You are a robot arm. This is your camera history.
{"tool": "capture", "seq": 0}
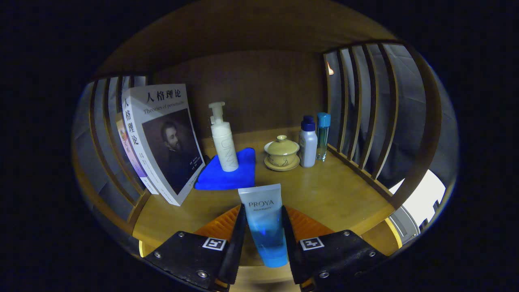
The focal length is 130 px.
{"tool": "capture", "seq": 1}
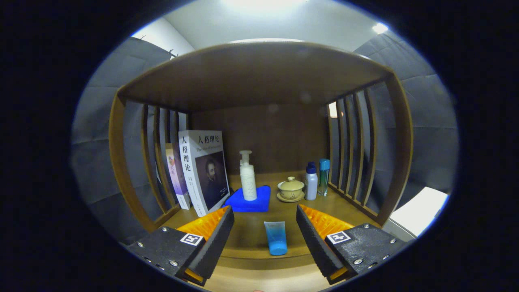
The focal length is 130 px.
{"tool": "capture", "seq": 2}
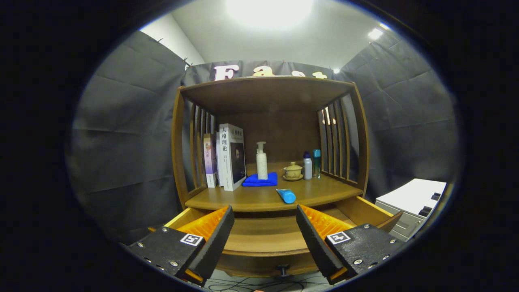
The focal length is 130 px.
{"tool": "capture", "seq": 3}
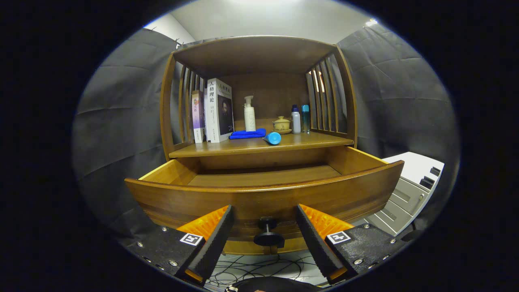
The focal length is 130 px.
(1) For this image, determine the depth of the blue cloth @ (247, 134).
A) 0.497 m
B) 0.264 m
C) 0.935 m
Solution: A)
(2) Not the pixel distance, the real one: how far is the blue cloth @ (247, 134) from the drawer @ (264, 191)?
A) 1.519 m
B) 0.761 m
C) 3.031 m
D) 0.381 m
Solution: D)
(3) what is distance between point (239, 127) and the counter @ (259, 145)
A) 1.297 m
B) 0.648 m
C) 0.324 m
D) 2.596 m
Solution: C)
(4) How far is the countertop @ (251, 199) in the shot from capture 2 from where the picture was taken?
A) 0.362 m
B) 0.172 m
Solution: A)
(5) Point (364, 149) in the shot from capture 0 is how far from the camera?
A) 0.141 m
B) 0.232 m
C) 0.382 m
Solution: B)
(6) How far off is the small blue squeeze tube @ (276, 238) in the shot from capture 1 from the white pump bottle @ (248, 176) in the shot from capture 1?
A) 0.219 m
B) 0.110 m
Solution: A)
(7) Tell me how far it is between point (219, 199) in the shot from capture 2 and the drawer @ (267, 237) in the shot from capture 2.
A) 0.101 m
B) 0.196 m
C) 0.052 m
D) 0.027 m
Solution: B)
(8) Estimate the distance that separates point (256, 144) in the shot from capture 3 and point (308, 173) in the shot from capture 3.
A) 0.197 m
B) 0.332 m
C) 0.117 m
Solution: A)
